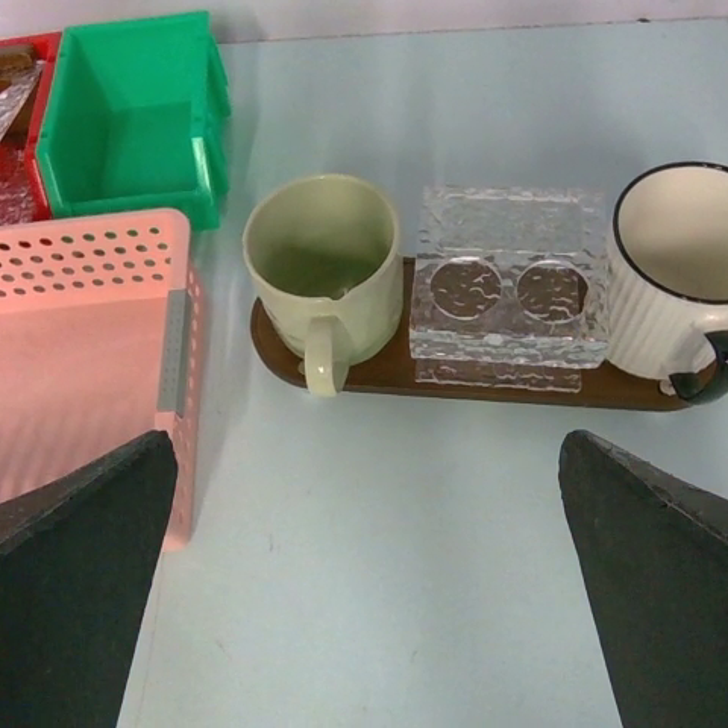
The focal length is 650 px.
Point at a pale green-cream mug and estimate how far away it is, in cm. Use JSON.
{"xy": [325, 258], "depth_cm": 41.7}
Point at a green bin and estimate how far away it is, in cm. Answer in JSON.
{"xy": [134, 114], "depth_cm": 58.0}
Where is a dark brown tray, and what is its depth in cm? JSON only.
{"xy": [382, 370], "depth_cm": 41.1}
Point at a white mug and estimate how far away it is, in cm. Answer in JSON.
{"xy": [702, 258], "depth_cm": 36.6}
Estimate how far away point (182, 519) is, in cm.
38.7
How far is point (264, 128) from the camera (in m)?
0.561
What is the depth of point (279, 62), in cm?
59.9
